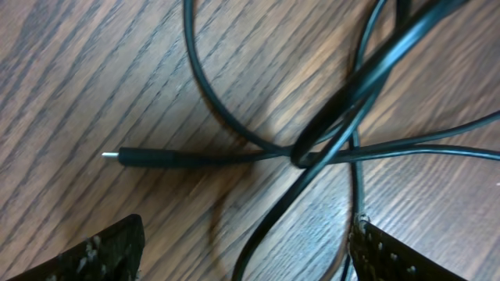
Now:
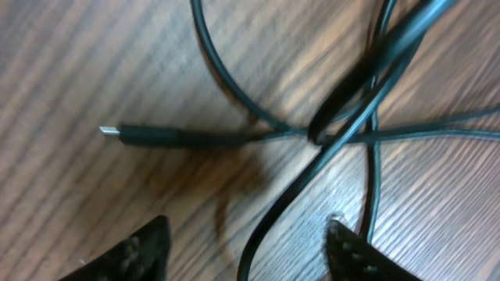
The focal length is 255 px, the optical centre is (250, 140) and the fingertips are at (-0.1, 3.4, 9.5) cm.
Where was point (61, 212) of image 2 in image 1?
[62, 230]
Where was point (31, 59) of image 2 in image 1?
[35, 87]
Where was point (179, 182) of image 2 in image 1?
[175, 200]
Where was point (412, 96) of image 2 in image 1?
[390, 116]
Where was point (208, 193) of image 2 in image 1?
[202, 210]
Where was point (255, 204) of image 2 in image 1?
[246, 219]
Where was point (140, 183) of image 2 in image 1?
[138, 202]
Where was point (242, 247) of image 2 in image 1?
[234, 260]
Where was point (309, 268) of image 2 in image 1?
[299, 279]
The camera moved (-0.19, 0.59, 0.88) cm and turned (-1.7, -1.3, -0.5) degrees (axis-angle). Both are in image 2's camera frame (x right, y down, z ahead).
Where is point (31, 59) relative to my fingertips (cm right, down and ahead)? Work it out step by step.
Same point in image 1: (35, 87)
Lens distortion: small
With the camera's turn undone = (35, 87) rotated by (1.7, 1.3, 0.5) degrees = (44, 78)
Parallax in y = 78 - 59 = 19 px
Pixels from centre = 78 - 140 = -62 px
Depth = (focal length * move down - pixels from centre * move ahead) / parallax = (255 * 0.59 - (-62) * 0.88) / 19 = (150.45 - (-54.56)) / 19 = 205.01 / 19 = 10.8 cm
Right of the camera = (x - centre x) * depth / focal length = (31 - 250) * 10.8 / 255 = -9.3 cm
Down from the camera = (y - centre y) * depth / focal length = (59 - 140) * 10.8 / 255 = -3.4 cm
From the fingertips = (right, down, depth) - fingertips = (-9.3, -3.4, 10.8) - (-0.1, 3.4, 9.5) = (-9.2, -6.8, 1.3) cm
Between the fingers? no
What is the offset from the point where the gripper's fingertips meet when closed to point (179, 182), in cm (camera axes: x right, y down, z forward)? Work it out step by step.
Same point in image 1: (175, 200)
Lens distortion: small
With the camera's turn undone = (175, 200) rotated by (1.7, 1.3, 0.5) degrees = (181, 191)
Parallax in y = 191 - 182 = 9 px, too small to triangulate
Estimated depth ≈ 11.6 cm
Right of the camera = (x - centre x) * depth / focal length = (179 - 250) * 11.6 / 255 = -3.2 cm
Down from the camera = (y - centre y) * depth / focal length = (182 - 140) * 11.6 / 255 = 1.9 cm
From the fingertips = (right, down, depth) - fingertips = (-3.2, 1.9, 11.6) - (-0.1, 3.4, 9.5) = (-3.1, -1.5, 2.1) cm
Between the fingers? no
